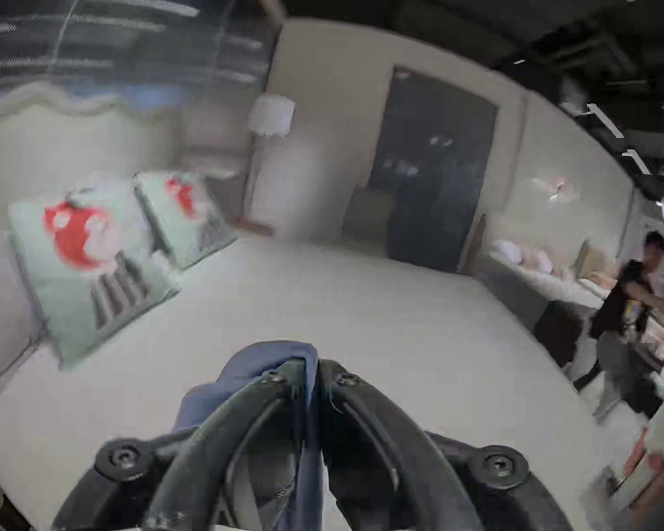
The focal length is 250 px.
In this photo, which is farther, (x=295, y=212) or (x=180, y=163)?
(x=295, y=212)

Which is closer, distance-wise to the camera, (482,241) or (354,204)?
(354,204)

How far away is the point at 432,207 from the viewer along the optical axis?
9.216 ft

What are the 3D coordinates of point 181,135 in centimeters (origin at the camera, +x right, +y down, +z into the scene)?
(-89.1, -77.1, 117.1)

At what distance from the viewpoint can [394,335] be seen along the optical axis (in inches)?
28.80

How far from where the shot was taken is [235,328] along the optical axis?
601 mm

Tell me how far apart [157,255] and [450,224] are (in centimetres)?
302.1

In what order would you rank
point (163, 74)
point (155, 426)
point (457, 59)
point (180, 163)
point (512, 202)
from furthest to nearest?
point (512, 202), point (457, 59), point (180, 163), point (163, 74), point (155, 426)

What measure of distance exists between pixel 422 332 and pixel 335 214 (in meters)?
2.27

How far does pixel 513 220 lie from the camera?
2637 mm

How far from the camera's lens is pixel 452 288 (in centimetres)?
120.0

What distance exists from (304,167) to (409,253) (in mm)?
1638

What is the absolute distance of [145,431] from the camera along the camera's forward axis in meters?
0.28

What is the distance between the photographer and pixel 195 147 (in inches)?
55.55

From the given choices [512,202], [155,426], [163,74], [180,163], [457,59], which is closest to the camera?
[155,426]

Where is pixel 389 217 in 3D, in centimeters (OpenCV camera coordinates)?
(46.6, -39.1, 197.3)

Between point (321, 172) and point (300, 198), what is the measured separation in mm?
393

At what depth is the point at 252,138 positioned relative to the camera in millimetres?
2395

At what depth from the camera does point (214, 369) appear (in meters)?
0.46

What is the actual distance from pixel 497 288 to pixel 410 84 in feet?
8.05

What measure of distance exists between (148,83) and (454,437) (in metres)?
1.76

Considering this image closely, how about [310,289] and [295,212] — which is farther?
[295,212]

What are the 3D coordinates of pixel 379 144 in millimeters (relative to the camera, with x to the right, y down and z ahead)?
(549, -1355, 2559)
